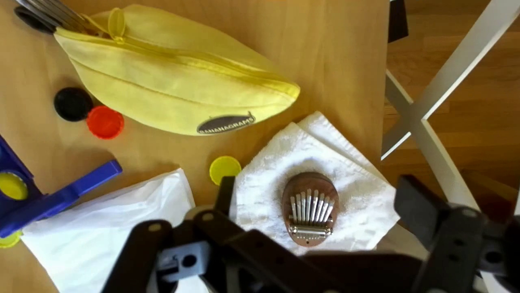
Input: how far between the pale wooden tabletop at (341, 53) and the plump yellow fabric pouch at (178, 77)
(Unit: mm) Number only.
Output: 152
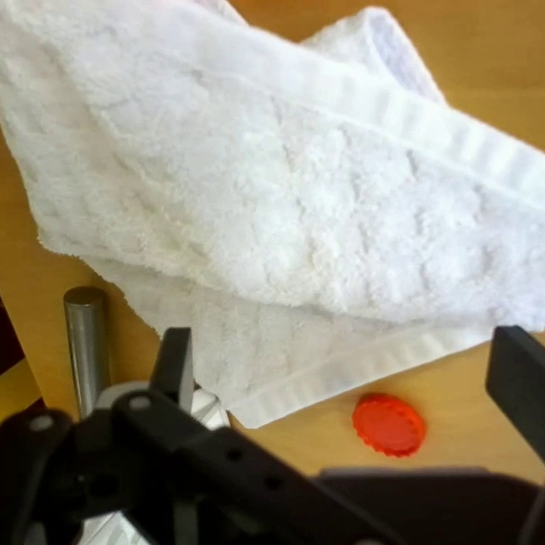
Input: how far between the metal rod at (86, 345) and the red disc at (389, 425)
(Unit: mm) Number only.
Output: 172
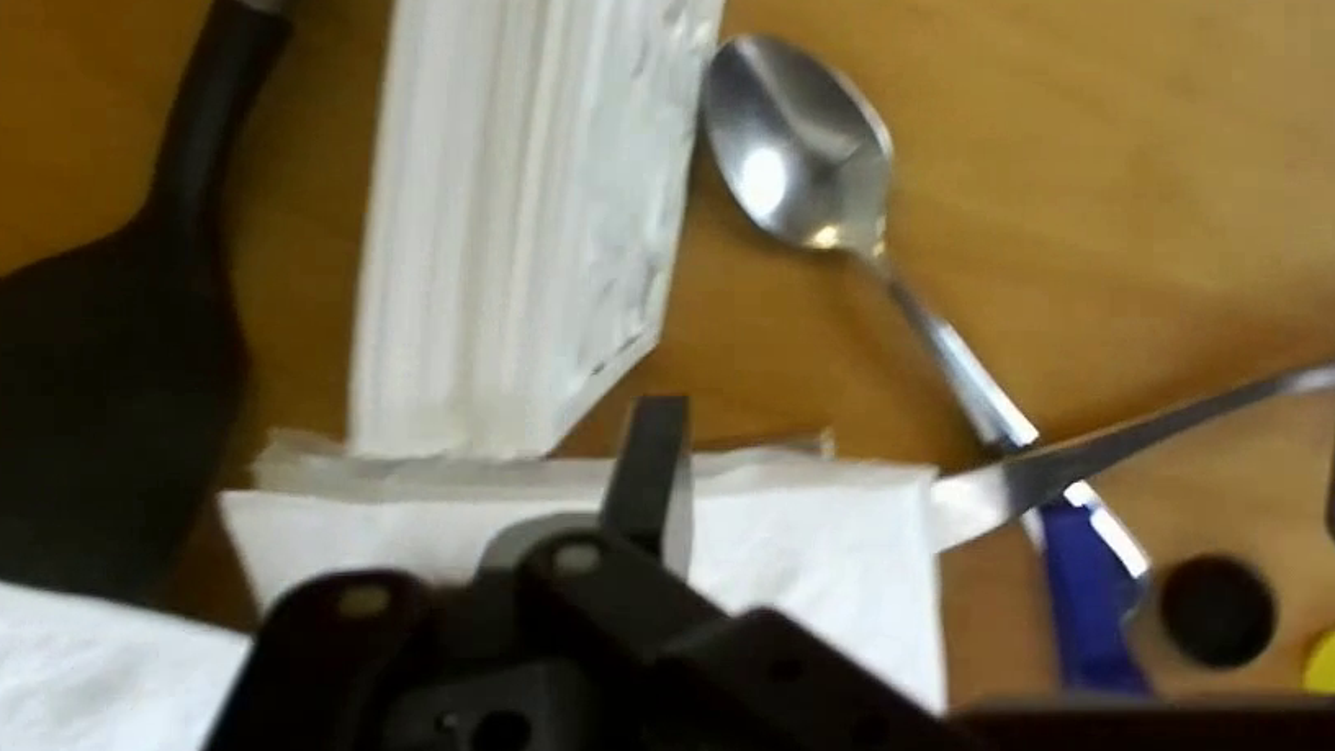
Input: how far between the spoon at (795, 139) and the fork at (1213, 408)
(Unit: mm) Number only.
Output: 138
